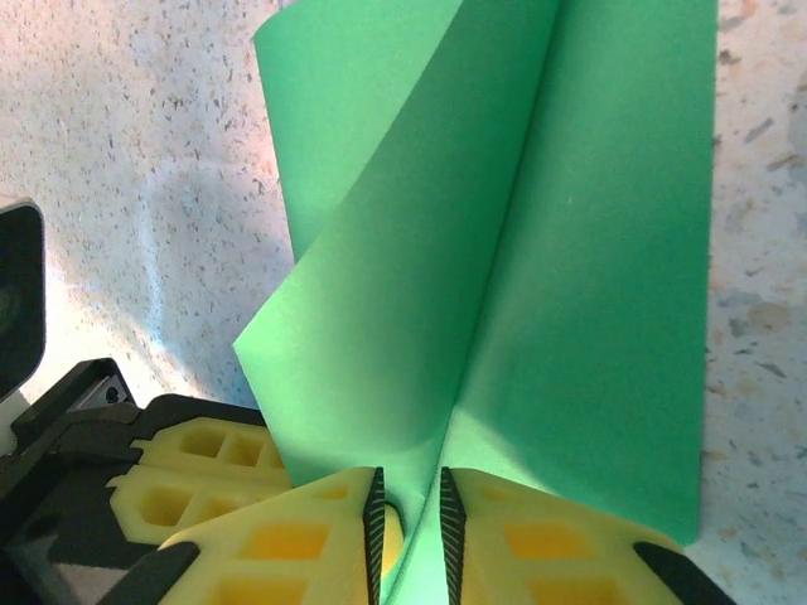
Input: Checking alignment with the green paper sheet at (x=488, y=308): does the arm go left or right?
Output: right
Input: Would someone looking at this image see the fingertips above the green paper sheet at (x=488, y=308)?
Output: no
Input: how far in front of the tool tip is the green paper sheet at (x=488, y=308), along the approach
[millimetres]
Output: 21
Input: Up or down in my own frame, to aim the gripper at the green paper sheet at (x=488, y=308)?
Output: up
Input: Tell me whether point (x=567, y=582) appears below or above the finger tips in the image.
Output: below
